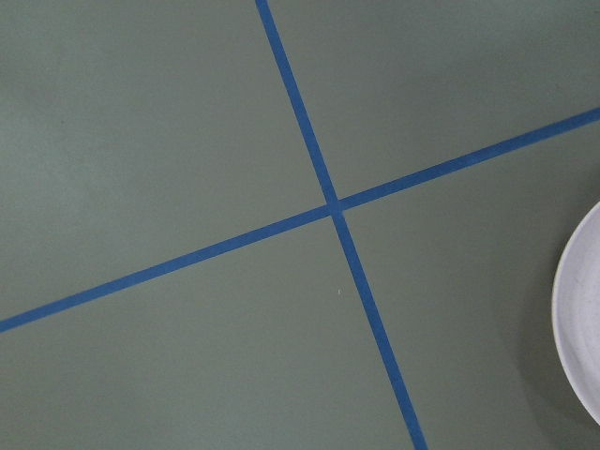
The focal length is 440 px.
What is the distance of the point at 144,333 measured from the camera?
38.1 centimetres

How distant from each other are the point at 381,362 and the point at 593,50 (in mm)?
311

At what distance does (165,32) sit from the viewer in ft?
1.311

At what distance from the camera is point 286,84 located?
384 mm

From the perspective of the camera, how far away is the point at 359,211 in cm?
36.8

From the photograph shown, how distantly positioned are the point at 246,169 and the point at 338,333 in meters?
0.161

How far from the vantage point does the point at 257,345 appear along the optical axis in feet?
1.212

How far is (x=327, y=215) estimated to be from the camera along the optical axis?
0.371 meters

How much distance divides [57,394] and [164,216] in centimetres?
18.5

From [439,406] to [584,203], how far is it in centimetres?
20.0

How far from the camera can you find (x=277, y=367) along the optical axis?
1.201 feet

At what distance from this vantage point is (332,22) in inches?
15.08

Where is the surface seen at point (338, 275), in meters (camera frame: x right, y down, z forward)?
(0.032, 0.040, 0.366)

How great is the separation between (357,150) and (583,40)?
0.676ft

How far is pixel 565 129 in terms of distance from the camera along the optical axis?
35.5 centimetres

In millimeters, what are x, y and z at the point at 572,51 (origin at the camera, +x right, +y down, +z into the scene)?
(225, -146, 359)

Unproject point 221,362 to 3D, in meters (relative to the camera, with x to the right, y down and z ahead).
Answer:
(-0.067, 0.115, 0.372)

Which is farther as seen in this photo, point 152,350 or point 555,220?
point 152,350

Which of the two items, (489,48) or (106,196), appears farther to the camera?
(106,196)

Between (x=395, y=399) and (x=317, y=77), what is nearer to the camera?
(x=395, y=399)

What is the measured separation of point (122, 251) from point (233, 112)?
0.158 meters
